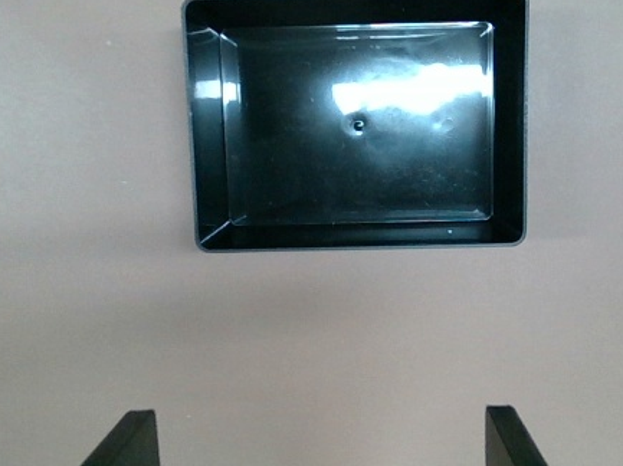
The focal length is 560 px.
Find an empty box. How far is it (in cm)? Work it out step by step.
Location: (512, 112)
Endpoints: (190, 124), (523, 115)
Size in pixels = √((523 - 190)² + (124 - 115)²) = 333 px
True size ≈ 33.4 cm
Distance = focal length · true size / size in pixels = 560 · 33.4 / 333 = 56.2 cm
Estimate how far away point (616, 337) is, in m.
0.648
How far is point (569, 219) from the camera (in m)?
0.631
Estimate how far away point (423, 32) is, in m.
0.603
